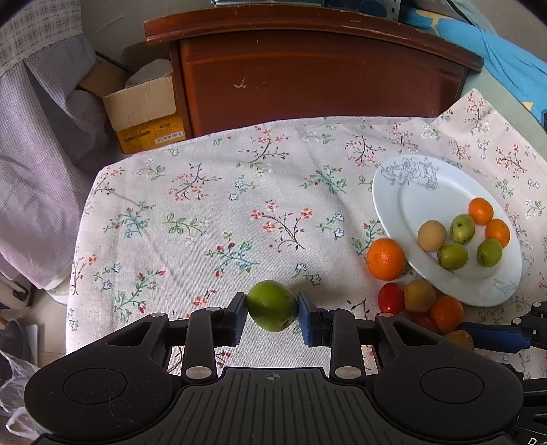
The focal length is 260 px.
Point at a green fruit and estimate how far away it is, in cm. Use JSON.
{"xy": [272, 305], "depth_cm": 13.7}
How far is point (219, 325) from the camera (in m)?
0.10
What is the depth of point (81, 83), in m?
0.28
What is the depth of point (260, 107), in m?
0.29
